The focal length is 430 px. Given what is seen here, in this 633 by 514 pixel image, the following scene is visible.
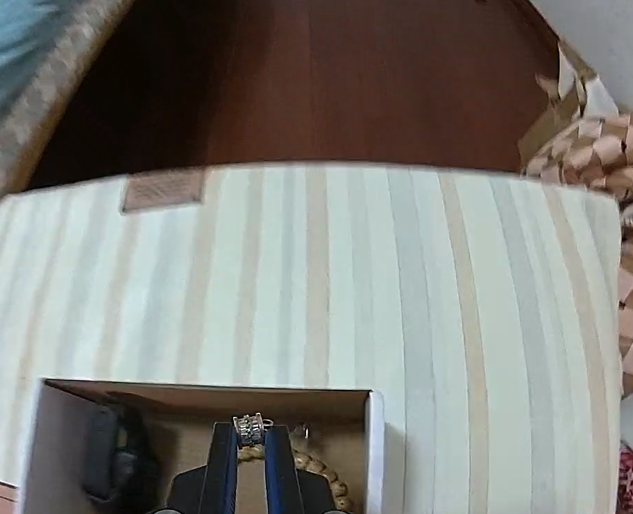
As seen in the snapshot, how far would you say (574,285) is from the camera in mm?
254

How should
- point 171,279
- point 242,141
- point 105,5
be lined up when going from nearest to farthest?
point 171,279 < point 105,5 < point 242,141

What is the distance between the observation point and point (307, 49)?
3.760ft

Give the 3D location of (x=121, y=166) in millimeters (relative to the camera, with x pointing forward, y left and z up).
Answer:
(997, 483, 245)

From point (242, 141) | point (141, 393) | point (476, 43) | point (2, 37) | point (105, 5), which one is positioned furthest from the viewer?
point (476, 43)

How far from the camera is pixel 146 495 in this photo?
20.2 centimetres

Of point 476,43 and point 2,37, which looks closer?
point 2,37

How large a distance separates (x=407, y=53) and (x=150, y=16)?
3.410 feet

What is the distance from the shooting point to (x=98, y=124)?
110.8 cm

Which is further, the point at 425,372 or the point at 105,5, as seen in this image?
the point at 105,5

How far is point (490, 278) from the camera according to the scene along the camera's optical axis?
10.34 inches

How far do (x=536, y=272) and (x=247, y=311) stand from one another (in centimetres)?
19.5

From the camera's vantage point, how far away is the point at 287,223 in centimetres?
29.9

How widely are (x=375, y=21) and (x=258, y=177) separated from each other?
114.0 cm

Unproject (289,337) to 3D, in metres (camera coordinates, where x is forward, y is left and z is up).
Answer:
(0.258, 0.016, -0.049)

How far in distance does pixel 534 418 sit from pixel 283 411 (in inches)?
5.86

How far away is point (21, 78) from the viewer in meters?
0.467

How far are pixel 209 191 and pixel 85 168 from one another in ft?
2.933

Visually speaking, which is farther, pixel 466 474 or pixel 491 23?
pixel 491 23

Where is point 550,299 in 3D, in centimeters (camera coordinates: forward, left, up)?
(25.2, -15.5, -2.1)

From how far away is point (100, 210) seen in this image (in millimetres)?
333

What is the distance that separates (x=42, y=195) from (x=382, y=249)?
1.061 ft

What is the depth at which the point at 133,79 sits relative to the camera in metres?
1.200
